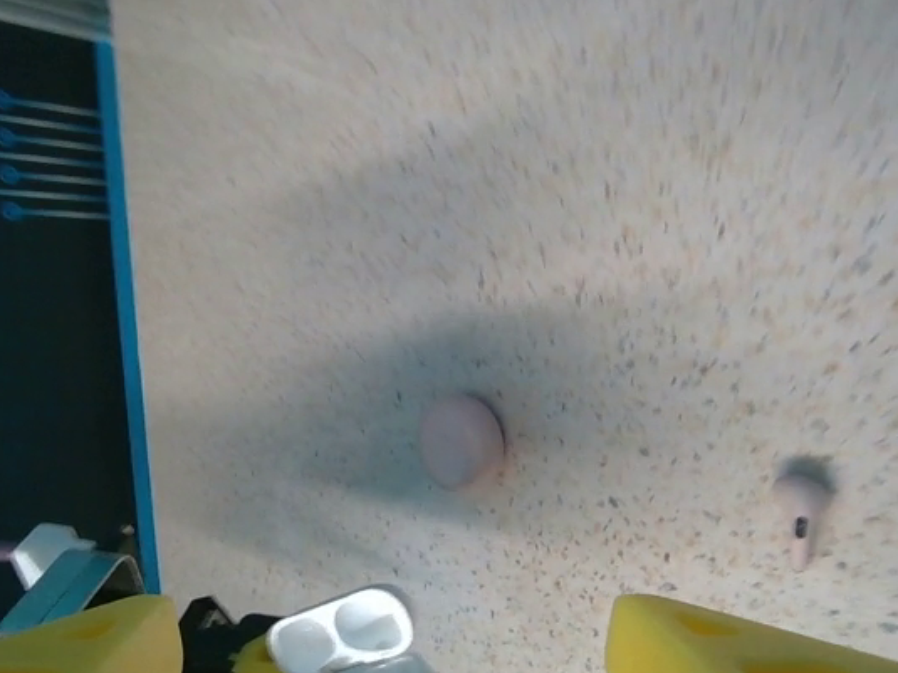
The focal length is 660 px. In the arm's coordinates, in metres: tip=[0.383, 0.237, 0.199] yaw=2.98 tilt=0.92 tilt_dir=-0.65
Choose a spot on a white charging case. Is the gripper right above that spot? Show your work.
White charging case: at (363, 626)
Where the gripper would land: (819, 454)
Offset right in the picture ≈ -0.091 m
Offset up in the picture ≈ -0.052 m
Picture right, in the arm's axes = (cos(yaw), sin(yaw)) = (cos(2.98), sin(2.98)) = (-0.987, 0.161)
Picture up, in the arm's axes = (-sin(yaw), cos(yaw)) = (-0.161, -0.987)
Move = offset right × picture right + offset up × picture up = -0.091 × (-0.987, 0.161) + (-0.052) × (-0.161, -0.987) = (0.098, 0.037) m
New position = tip + move = (0.383, 0.237) + (0.098, 0.037) = (0.481, 0.274) m
Length of the move = √(0.098² + 0.037²) = 0.105 m
Lined up (within 0.02 m)? 0.105 ≥ 0.02, so no
